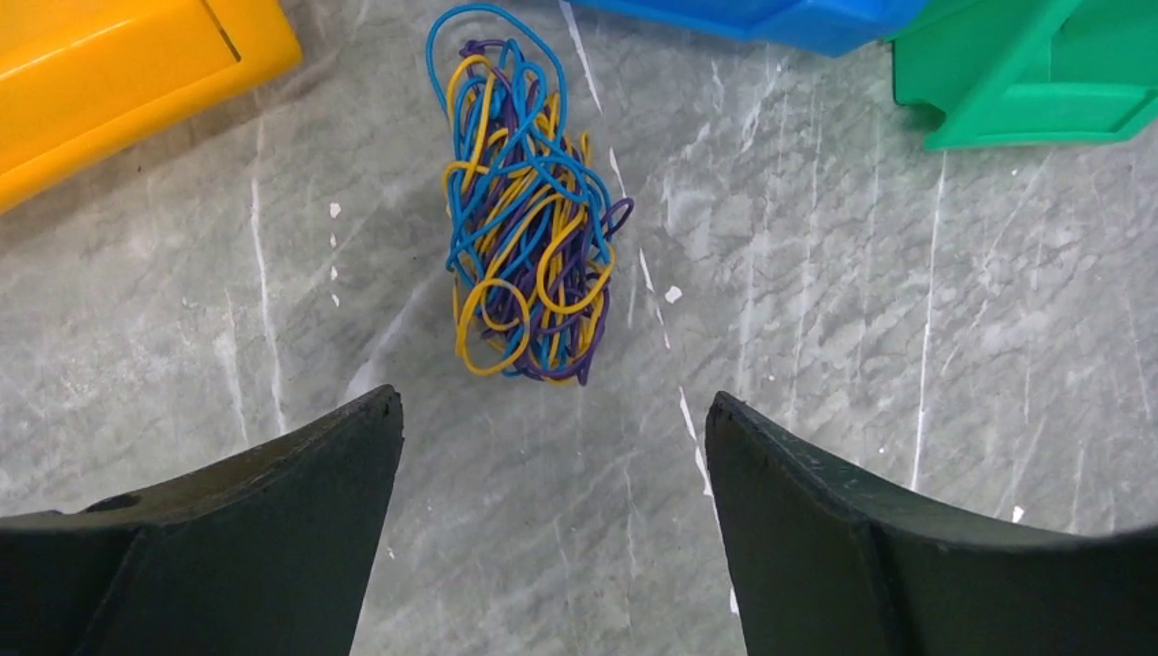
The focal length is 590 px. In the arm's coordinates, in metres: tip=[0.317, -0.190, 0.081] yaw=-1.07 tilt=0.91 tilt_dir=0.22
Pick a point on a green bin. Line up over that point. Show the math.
Green bin: at (1003, 99)
Where the gripper would land: (496, 375)
Error right in the picture: about 0.187 m
Error up in the picture: about 0.109 m
Picture right, in the arm's axes = (cos(yaw), sin(yaw)) = (cos(-1.07), sin(-1.07)) = (0.480, -0.877)
Picture up, in the arm's axes = (-sin(yaw), cos(yaw)) = (0.877, 0.480)
Move = error right * picture right + error up * picture up = 0.187 * (0.480, -0.877) + 0.109 * (0.877, 0.480) = (0.185, -0.112) m
Goal = tip + move = (0.317, -0.190) + (0.185, -0.112) = (0.502, -0.302) m
Length of the move = sqrt(0.185^2 + (-0.112)^2) = 0.216 m
Lined up before moving (within 0.02 m)? 0.216 >= 0.02, so no
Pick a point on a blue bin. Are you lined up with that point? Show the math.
Blue bin: at (822, 26)
Where the gripper would land: (496, 375)
Error right in the picture: about 0.100 m
Error up in the picture: about 0.121 m
Picture right, in the arm's axes = (cos(yaw), sin(yaw)) = (cos(-1.07), sin(-1.07)) = (0.480, -0.877)
Picture up, in the arm's axes = (-sin(yaw), cos(yaw)) = (0.877, 0.480)
Move = error right * picture right + error up * picture up = 0.100 * (0.480, -0.877) + 0.121 * (0.877, 0.480) = (0.154, -0.030) m
Goal = tip + move = (0.317, -0.190) + (0.154, -0.030) = (0.471, -0.220) m
Length of the move = sqrt(0.154^2 + (-0.030)^2) = 0.157 m
Lined up (within 0.02 m)? 0.157 >= 0.02, so no
